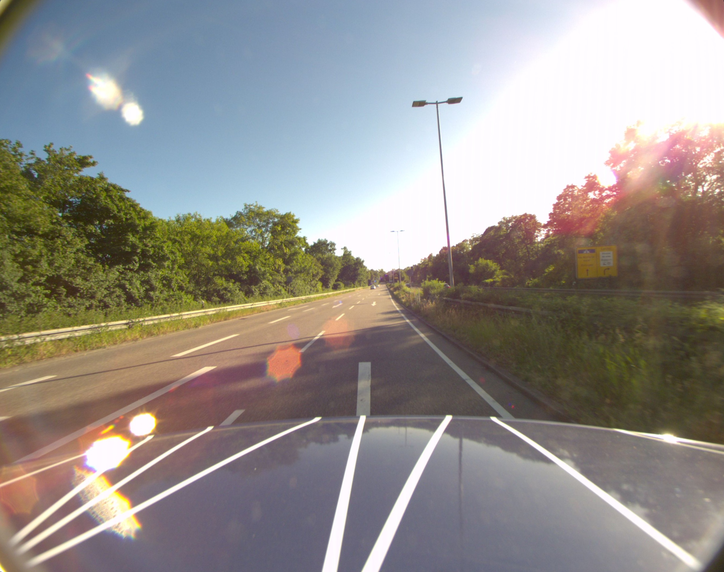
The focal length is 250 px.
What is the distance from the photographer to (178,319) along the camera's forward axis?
38.1 ft

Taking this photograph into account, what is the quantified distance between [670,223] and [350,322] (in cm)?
2917

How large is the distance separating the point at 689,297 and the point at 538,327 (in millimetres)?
12369

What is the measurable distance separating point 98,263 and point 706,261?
31008 mm

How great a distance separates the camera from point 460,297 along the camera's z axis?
1075 cm

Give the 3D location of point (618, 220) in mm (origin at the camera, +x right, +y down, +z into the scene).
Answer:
(21773, -5852, 21703)

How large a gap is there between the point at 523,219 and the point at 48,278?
250 feet

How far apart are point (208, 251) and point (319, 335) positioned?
748 inches

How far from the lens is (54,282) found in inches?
428

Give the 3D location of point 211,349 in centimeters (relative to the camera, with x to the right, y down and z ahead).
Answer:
(-456, 183, 762)

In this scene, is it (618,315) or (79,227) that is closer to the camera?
(618,315)

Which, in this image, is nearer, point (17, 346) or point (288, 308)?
point (17, 346)

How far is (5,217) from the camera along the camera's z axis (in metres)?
7.80

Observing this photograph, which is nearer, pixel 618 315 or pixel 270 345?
pixel 618 315

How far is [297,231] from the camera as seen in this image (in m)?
41.0

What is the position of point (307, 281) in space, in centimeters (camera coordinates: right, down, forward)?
(-1039, -142, 4738)

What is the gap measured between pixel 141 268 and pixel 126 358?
33.1ft

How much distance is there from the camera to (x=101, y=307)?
1206 centimetres

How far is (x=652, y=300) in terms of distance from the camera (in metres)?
13.0

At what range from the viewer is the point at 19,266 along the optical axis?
9773 mm

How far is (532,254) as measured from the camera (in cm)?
7407

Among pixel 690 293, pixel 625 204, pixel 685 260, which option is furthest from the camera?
pixel 625 204

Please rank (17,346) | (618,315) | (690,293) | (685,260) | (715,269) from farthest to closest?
(685,260) → (715,269) → (690,293) → (17,346) → (618,315)
